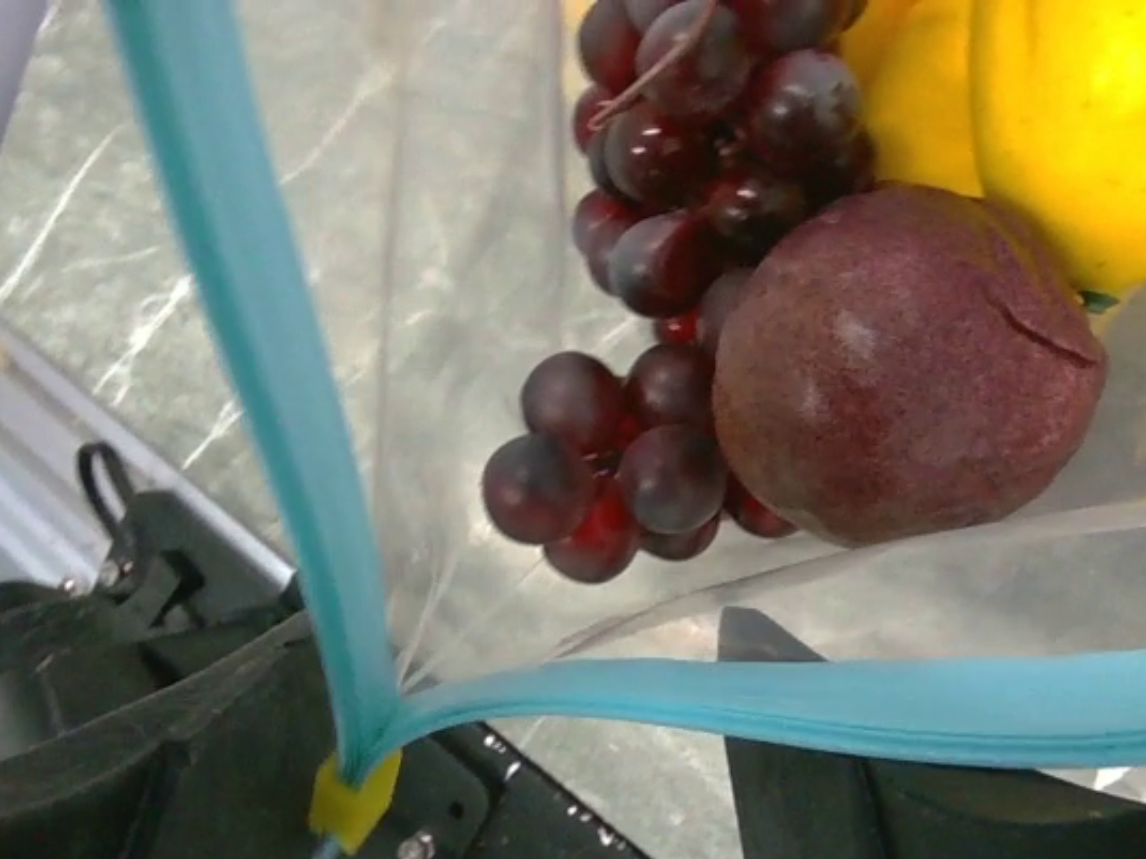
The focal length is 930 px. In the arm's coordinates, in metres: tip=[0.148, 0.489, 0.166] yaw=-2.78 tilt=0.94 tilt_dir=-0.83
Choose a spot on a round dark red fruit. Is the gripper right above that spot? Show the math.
Round dark red fruit: pixel (538, 487)
Going straight down, the gripper lands at: (778, 560)
Offset right in the picture ≈ -0.016 m
Offset up in the picture ≈ 0.022 m
Picture right, in the arm's axes = (cos(yaw), sin(yaw)) = (cos(-2.78), sin(-2.78)) = (-0.935, -0.354)
Picture up, in the arm's axes = (-sin(yaw), cos(yaw)) = (0.354, -0.935)
Move = offset right × picture right + offset up × picture up = -0.016 × (-0.935, -0.354) + 0.022 × (0.354, -0.935) = (0.023, -0.015) m
Target = tip + move = (0.148, 0.489) + (0.023, -0.015) = (0.171, 0.474) m
Distance to move = √(0.023² + (-0.015)²) = 0.027 m
Lined up (within 0.02 m)? 0.027 ≥ 0.02, so no
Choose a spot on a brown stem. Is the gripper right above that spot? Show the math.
Brown stem: pixel (613, 108)
Going straight down, the gripper lands at: (778, 560)
Offset right in the picture ≈ -0.004 m
Offset up in the picture ≈ 0.098 m
Picture right, in the arm's axes = (cos(yaw), sin(yaw)) = (cos(-2.78), sin(-2.78)) = (-0.935, -0.354)
Picture up, in the arm's axes = (-sin(yaw), cos(yaw)) = (0.354, -0.935)
Move = offset right × picture right + offset up × picture up = -0.004 × (-0.935, -0.354) + 0.098 × (0.354, -0.935) = (0.038, -0.090) m
Target = tip + move = (0.148, 0.489) + (0.038, -0.090) = (0.186, 0.399) m
Distance to move = √(0.038² + (-0.090)²) = 0.098 m
Lined up (within 0.02 m)? 0.098 ≥ 0.02, so no
